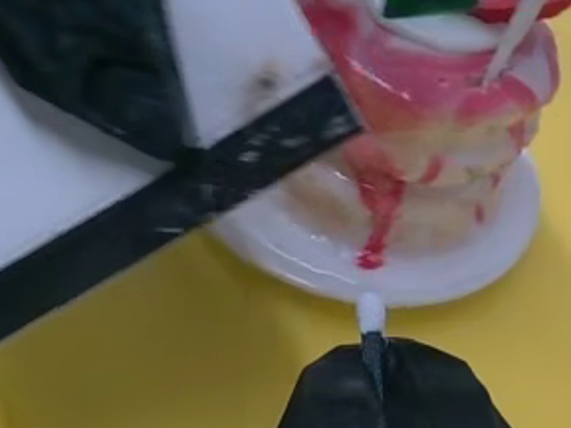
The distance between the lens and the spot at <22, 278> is 5 inches.
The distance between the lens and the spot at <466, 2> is 8 inches.
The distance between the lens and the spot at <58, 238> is 5 inches.
